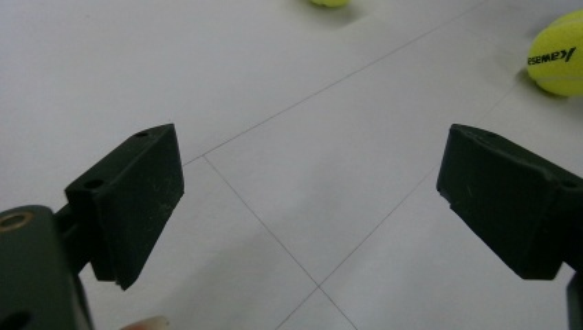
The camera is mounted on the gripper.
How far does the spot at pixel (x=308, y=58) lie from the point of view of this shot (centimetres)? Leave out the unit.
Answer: 23.6
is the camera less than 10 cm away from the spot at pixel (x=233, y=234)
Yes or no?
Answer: no
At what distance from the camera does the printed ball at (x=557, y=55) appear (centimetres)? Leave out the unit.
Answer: 22.8
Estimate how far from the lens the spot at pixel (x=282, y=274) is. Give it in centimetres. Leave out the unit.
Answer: 13.7
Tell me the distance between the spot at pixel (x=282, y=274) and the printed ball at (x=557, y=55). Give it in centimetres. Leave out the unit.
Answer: 26.4
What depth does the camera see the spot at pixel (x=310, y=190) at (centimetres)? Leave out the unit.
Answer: 16.5
